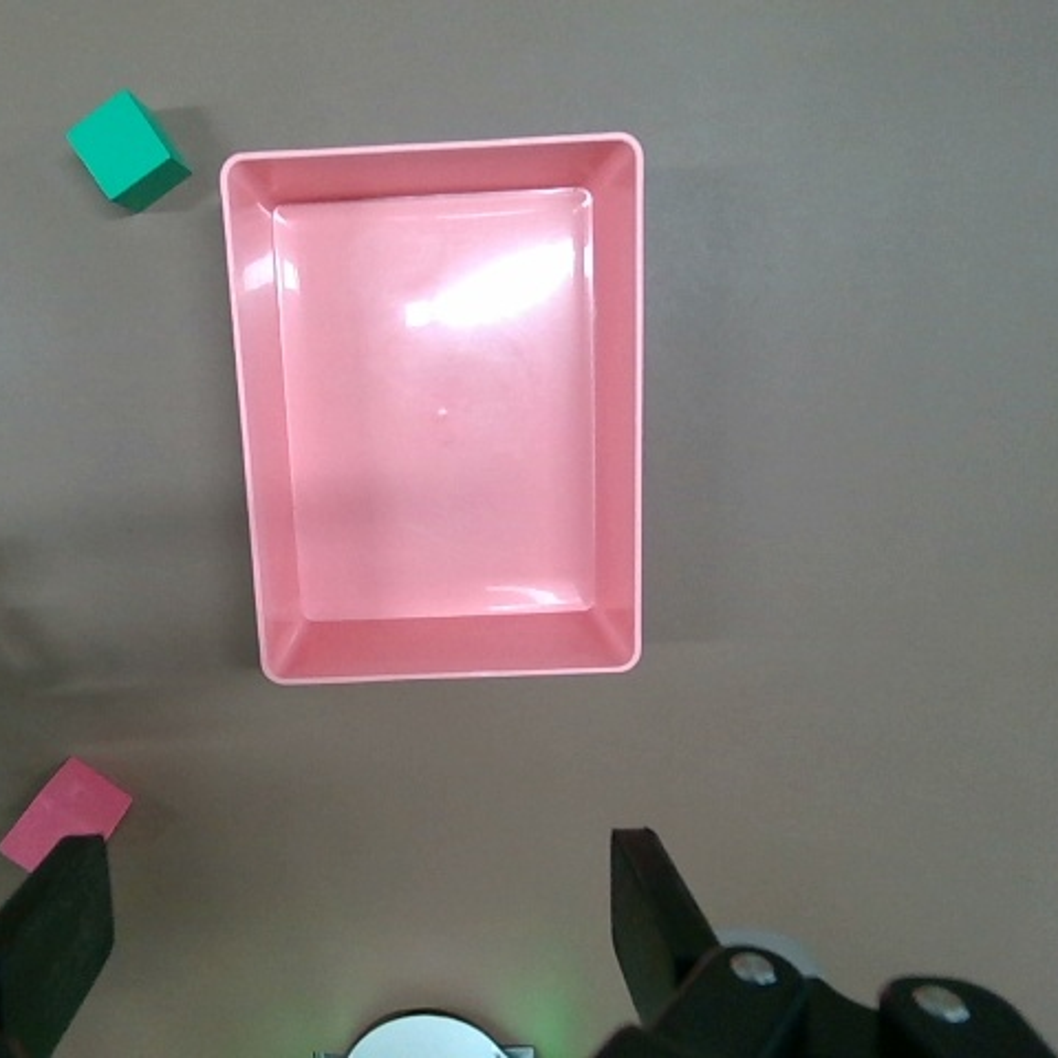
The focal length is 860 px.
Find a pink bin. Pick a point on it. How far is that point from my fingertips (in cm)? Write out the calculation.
Where the fingertips would meet: at (361, 843), depth ≈ 16.4 cm
Pink bin: at (435, 150), depth ≈ 49.3 cm
Ahead = object depth - fingertip depth = 49.3 - 16.4 = 32.9 cm
Right of the fingertips ≈ 2.1 cm
Down from the fingertips ≈ -28.1 cm
Straight-line distance = √(ahead² + right² + down²) = √(32.9² + 2.1² + (-28.1)²) = 43.3 cm
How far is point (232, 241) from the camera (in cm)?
50.1
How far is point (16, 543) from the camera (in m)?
0.640
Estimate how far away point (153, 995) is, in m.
0.718
